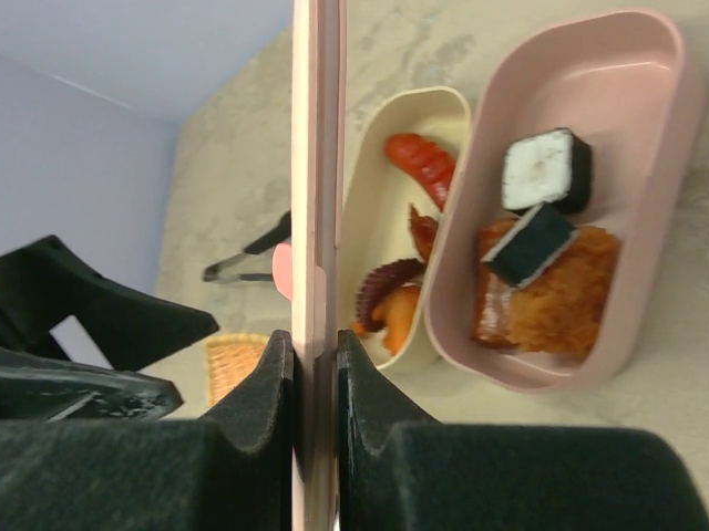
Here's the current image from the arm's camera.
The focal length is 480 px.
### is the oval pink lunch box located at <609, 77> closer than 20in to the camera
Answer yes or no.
Yes.

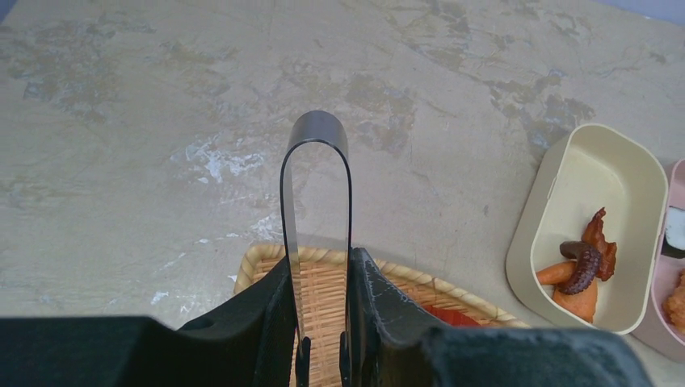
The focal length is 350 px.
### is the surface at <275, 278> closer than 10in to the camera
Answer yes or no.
Yes.

